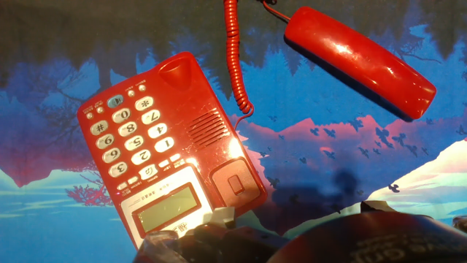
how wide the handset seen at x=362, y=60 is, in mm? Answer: About 60 millimeters.
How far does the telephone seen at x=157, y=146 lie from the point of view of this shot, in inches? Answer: 15.0 inches.
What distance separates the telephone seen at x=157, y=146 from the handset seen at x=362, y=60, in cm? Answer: Close to 25.7 centimeters.
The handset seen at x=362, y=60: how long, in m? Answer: Looks like 0.195 meters.
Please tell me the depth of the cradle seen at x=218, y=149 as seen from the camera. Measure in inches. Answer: About 15.1 inches.
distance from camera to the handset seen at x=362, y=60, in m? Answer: About 0.384 meters from the camera.
